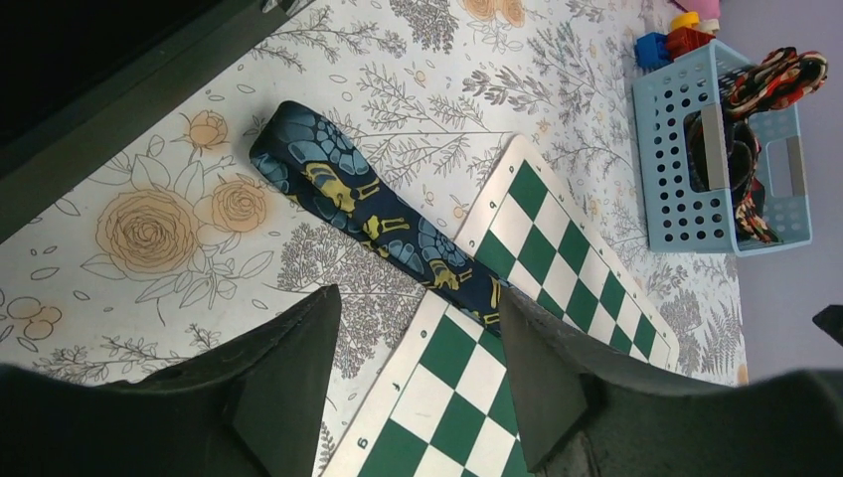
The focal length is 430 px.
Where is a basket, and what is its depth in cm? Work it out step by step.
Position in the image: (680, 89)
Edge pixels: (707, 44), (732, 253)
Size in pixels = sqrt((732 - 707)^2 + (253 - 44)^2) = 210 px
Actual size: about 19.7 cm
Distance from the camera = focal length * actual size / size in pixels = 430 * 19.7 / 210 = 40.3 cm
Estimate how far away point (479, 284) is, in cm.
29.0
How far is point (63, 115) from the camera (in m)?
0.119
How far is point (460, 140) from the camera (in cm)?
31.0
